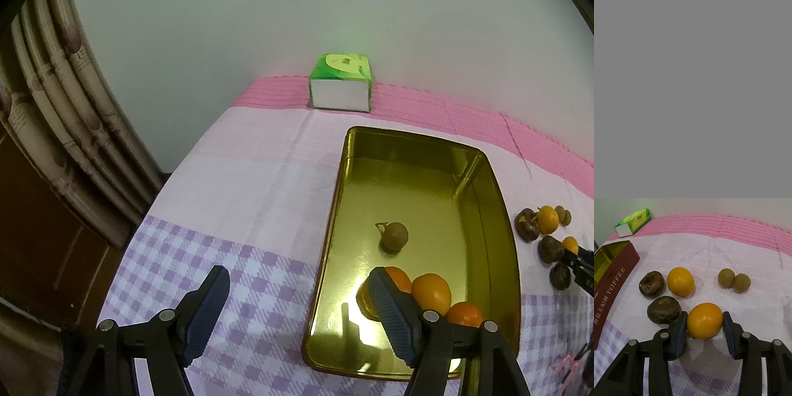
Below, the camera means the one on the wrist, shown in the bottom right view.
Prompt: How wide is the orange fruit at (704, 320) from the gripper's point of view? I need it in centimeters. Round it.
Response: 3 cm

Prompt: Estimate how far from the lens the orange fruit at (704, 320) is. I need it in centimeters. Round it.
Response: 9 cm

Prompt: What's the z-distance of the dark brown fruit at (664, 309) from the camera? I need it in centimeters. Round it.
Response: 11 cm

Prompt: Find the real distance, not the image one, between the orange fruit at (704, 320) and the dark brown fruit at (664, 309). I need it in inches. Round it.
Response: 2 in

